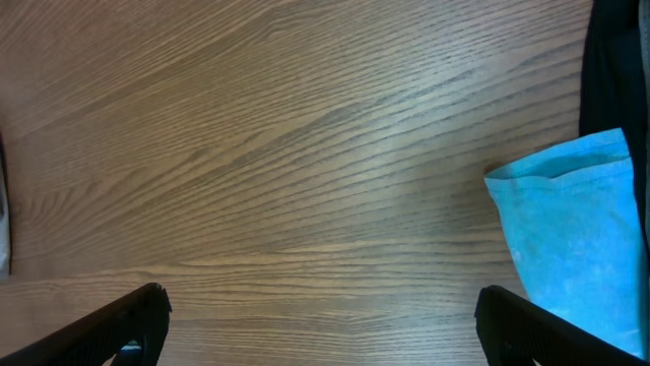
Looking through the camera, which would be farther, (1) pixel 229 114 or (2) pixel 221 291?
(2) pixel 221 291

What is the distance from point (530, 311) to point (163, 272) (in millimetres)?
417

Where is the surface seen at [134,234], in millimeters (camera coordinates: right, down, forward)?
(-235, 66, 410)

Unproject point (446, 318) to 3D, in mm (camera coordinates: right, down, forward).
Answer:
(107, 118, 282)

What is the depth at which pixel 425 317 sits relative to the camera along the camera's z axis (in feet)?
0.949

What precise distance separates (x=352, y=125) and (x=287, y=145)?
6.6cm

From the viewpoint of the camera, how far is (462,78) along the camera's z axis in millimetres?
247

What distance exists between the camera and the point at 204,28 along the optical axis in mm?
323

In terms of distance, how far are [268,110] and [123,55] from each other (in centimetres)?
19.7

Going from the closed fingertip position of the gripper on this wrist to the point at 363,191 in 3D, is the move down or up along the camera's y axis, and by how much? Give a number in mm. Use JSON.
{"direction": "up", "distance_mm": 26}

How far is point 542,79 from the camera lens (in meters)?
0.228

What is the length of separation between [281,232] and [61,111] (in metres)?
0.344

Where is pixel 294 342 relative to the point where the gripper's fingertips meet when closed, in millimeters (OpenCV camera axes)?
(-29, 134, 252)

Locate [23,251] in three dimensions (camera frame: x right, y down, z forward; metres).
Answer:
(-0.468, 0.110, 0.512)

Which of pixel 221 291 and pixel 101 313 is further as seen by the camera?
pixel 221 291

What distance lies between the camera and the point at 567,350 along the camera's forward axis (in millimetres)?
61

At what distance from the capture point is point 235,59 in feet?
1.037

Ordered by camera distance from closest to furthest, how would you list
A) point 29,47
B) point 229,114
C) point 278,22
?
1. point 278,22
2. point 229,114
3. point 29,47

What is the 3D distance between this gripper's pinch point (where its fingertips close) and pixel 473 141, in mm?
206

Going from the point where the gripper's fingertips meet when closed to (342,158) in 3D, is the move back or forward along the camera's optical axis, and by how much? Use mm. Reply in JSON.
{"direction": "forward", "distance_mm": 198}

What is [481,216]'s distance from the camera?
10.15 inches

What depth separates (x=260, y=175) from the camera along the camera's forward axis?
0.328 m

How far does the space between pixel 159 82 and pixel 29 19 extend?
227mm

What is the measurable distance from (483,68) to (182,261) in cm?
36.5

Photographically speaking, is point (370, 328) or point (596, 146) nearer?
point (596, 146)

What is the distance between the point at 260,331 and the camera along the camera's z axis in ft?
1.185

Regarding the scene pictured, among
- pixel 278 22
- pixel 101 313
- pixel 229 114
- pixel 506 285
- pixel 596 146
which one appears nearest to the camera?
pixel 101 313
